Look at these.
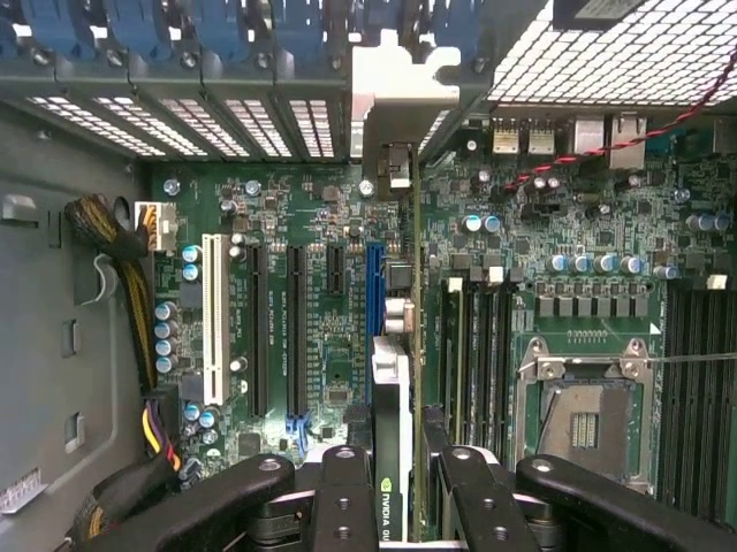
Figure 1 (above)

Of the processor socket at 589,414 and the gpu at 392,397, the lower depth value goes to the gpu.
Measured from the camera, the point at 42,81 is 12.5 cm away.
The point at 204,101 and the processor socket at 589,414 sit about 24.0 cm from each other.
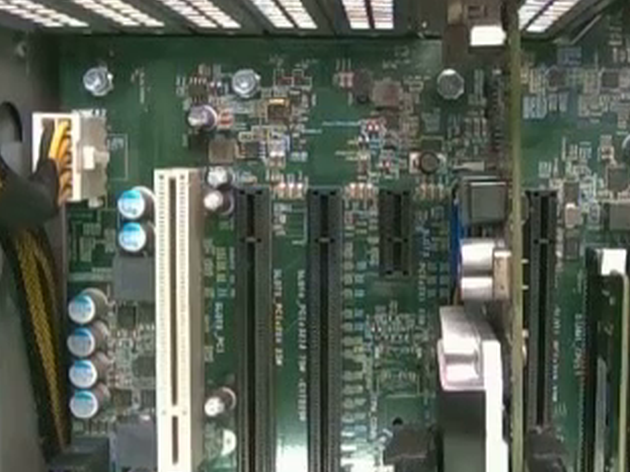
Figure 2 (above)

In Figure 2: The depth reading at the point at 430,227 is 22.9 cm.
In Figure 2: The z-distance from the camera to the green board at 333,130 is 23.0 cm.
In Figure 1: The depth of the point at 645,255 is 24.4 cm.
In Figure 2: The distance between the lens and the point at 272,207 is 23.3 cm.
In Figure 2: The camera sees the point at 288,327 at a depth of 23.6 cm.
